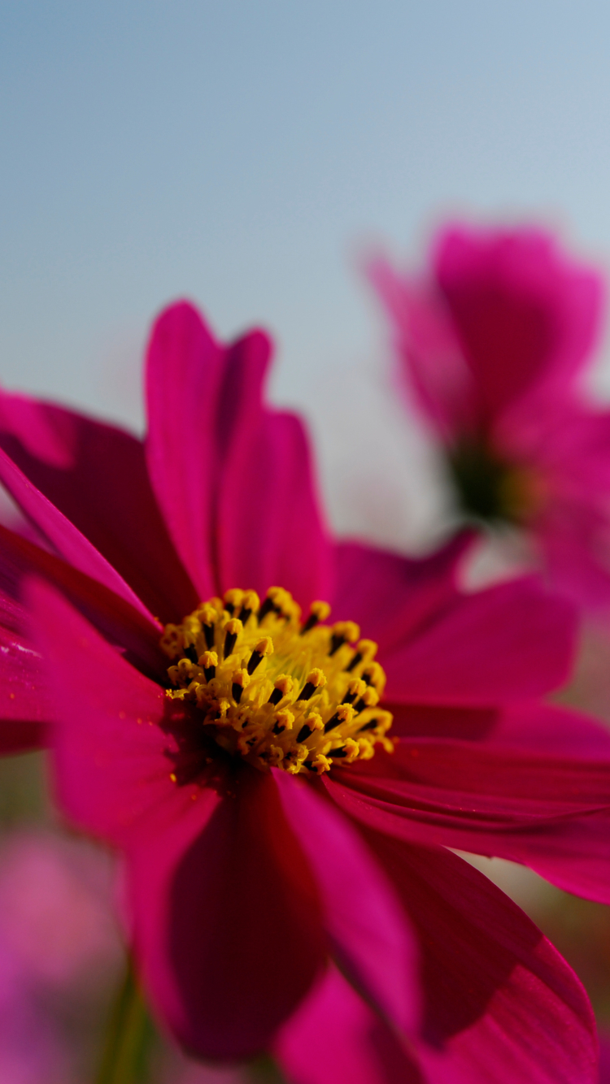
How far back from the lens is the pink petal at (182,847)?
[A] 0.07 meters
[B] 0.12 meters
[C] 0.04 meters
A

Could you estimate how far the flower disc florets at (278,681) is from the camera?
[A] 0.14 meters
[B] 0.06 meters
[C] 0.09 meters
[D] 0.22 meters
C

How far is the pink petal at (182,847) away from the flower disc florets at (278,681)?
0.02 meters

Distance, the surface at (198,728) to the surface at (568,633)?
[A] 0.04 meters
[B] 0.10 meters
[C] 0.06 meters
A

I'm wondering how far the surface at (603,884) is from the surface at (275,912).
[A] 0.02 meters
[B] 0.03 meters
A

